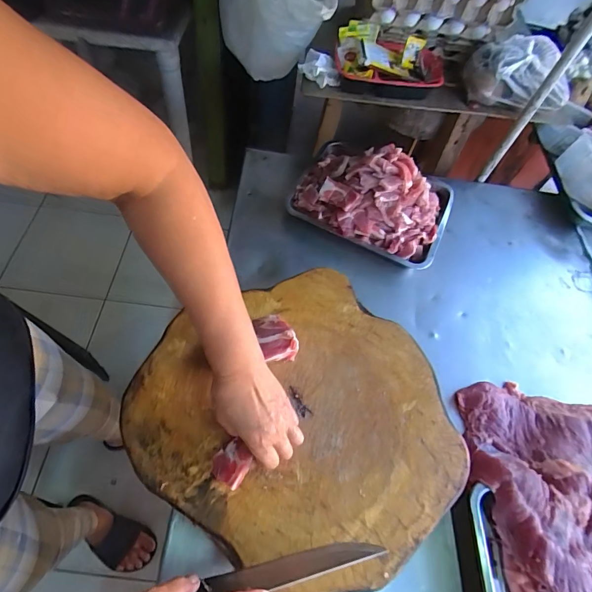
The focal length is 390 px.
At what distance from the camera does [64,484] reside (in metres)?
1.06

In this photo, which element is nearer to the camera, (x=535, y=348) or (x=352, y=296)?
(x=352, y=296)

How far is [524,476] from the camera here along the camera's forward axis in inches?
21.87

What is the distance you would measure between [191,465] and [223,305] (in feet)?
0.71

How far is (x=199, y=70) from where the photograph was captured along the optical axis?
48.87 inches

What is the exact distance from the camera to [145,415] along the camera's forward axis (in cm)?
48.5

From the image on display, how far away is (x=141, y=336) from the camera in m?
1.39

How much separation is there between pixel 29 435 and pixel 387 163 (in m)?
0.69

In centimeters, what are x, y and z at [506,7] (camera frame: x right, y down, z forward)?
(41.6, -57.4, 80.2)

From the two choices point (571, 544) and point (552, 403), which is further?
point (552, 403)

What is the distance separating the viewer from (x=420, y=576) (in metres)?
0.52

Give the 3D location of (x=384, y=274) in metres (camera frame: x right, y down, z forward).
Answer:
(0.168, -0.041, 0.762)

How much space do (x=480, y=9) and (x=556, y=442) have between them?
2.678 feet

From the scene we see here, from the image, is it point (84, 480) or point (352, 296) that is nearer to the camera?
point (352, 296)

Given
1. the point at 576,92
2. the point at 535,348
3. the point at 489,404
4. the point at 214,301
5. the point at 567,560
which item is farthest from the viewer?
the point at 576,92

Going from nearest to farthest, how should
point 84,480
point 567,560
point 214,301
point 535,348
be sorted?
1. point 214,301
2. point 567,560
3. point 535,348
4. point 84,480

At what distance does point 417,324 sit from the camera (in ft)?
2.39

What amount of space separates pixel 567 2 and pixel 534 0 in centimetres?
9.8

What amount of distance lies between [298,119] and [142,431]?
95.7cm

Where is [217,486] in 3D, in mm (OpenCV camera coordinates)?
(-94, 226, 459)

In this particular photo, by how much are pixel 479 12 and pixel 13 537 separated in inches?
47.70

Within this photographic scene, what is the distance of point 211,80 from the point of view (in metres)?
1.23

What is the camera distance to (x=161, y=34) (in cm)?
98.9
